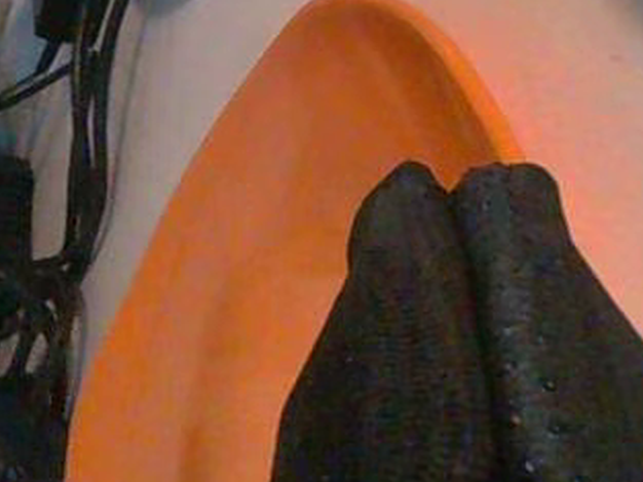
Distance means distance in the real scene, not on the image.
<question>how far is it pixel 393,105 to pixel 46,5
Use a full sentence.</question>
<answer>The direct distance between pixel 393,105 and pixel 46,5 works out to 31.4 centimeters.</answer>
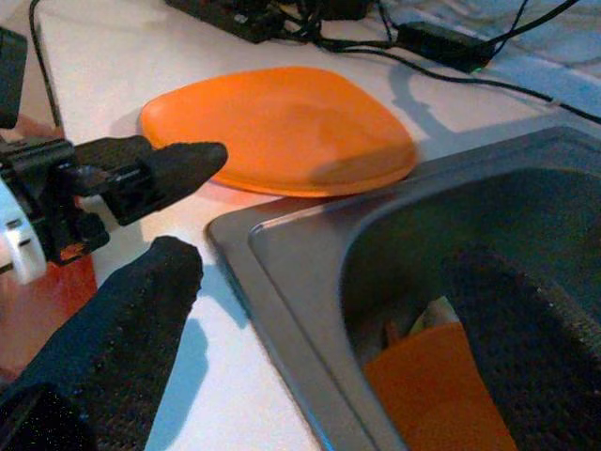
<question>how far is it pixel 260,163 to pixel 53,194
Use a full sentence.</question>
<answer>The direct distance between pixel 260,163 and pixel 53,194 works out to 17.3 centimeters.</answer>
